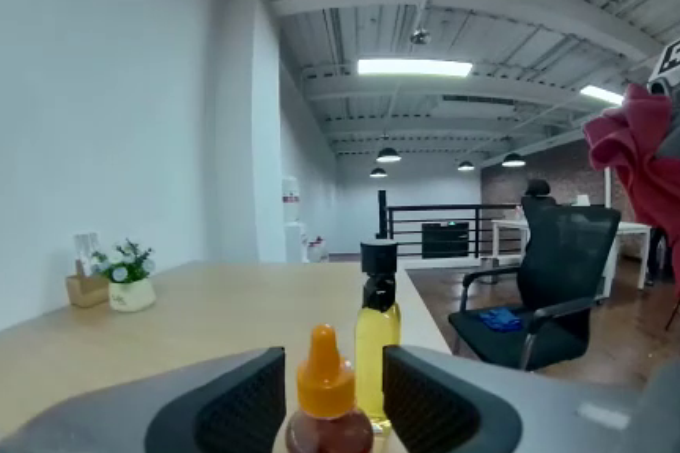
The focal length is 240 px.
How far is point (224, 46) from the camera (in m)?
1.302
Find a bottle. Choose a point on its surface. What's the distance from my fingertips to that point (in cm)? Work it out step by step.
Where the fingertips would meet: at (341, 334), depth ≈ 11.0 cm
Bottle: at (376, 329), depth ≈ 20.2 cm
Forward = object depth - fingertip depth = 20.2 - 11.0 = 9.2 cm
Right of the fingertips ≈ 3.9 cm
Down from the fingertips ≈ 4.1 cm
Total distance = √(forward² + right² + down²) = √(9.2² + 3.9² + 4.1²) = 10.8 cm
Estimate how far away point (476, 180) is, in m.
4.469
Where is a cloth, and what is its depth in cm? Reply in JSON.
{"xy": [499, 318], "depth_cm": 89.6}
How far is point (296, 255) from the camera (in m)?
2.189
